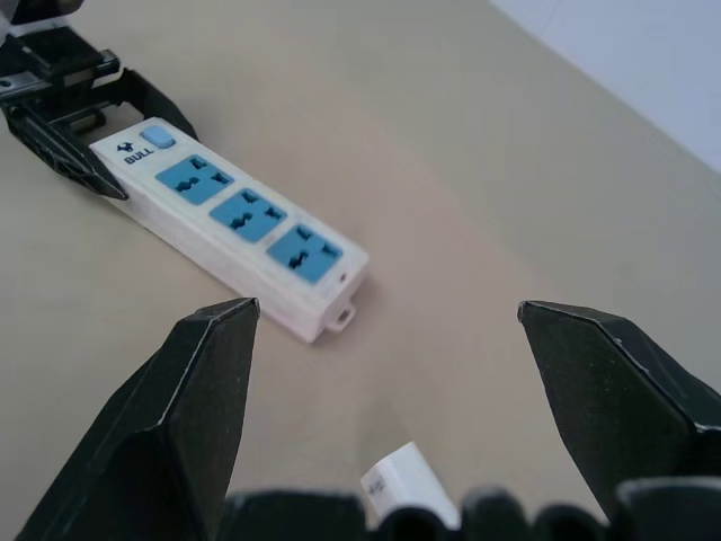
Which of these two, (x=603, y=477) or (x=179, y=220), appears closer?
(x=603, y=477)

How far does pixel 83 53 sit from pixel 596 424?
0.324 meters

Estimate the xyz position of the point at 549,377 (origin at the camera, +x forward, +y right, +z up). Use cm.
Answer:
(9.1, 4.0, -2.2)

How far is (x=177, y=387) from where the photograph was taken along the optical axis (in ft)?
0.203

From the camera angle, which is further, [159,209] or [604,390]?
[159,209]

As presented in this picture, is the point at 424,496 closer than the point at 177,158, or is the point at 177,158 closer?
the point at 424,496

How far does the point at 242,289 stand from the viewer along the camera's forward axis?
0.839ft

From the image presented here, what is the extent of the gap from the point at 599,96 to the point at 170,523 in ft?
2.235

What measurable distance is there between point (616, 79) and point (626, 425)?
61.7 cm

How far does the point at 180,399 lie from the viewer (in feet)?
0.199

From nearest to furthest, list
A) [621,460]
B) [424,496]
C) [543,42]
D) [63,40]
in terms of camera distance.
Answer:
[621,460], [424,496], [63,40], [543,42]

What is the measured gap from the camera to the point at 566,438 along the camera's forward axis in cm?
8.4

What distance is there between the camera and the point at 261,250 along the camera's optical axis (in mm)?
248

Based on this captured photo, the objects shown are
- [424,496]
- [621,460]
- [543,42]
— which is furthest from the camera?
[543,42]

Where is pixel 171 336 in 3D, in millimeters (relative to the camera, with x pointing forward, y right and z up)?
(72, -30, -11)

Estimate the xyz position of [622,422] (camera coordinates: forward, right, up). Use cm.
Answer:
(6.8, 4.1, -2.3)

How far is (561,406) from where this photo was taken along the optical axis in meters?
0.085

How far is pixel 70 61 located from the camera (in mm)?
260

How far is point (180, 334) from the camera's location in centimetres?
7.2

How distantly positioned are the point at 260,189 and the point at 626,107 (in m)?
0.508

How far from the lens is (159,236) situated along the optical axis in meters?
0.268

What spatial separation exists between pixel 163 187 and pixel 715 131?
572 millimetres

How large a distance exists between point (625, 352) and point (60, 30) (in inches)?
13.54
